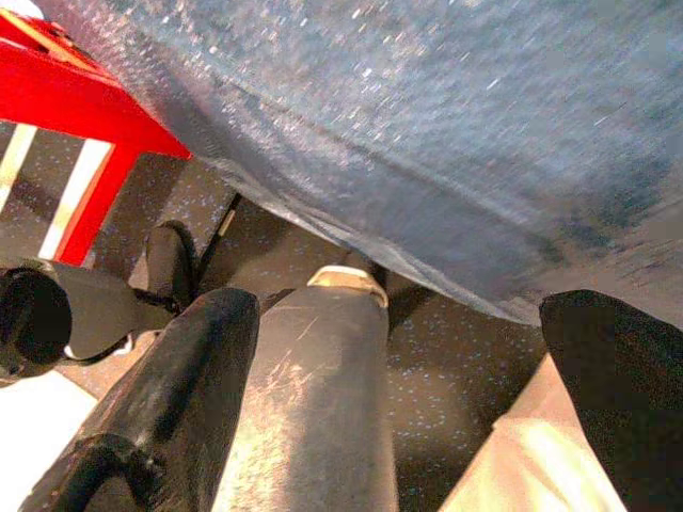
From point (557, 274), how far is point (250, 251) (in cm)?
52.7

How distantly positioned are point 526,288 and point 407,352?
460mm

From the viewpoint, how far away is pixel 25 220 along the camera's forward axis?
0.654 meters

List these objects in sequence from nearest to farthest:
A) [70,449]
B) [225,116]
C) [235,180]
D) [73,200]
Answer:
1. [70,449]
2. [225,116]
3. [235,180]
4. [73,200]

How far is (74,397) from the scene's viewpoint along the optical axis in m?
0.700

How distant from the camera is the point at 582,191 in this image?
3.71 inches

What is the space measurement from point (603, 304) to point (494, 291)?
0.104m

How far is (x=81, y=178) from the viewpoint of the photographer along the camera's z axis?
62.0 centimetres

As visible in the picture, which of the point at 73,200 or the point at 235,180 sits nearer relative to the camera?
the point at 235,180

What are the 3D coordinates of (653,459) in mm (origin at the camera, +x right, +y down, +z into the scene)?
(48, 32, 67)

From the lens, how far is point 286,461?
0.106 metres

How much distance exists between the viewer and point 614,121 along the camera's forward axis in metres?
0.074

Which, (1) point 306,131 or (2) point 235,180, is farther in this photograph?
(2) point 235,180

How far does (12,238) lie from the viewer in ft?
2.181

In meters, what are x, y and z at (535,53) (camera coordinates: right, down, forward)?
(0.031, -0.032, 0.070)

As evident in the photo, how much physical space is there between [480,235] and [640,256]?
0.044 meters

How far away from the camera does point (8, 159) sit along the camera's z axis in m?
0.653

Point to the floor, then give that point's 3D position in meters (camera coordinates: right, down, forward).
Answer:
(448, 351), at (0.147, 0.138, 0.595)
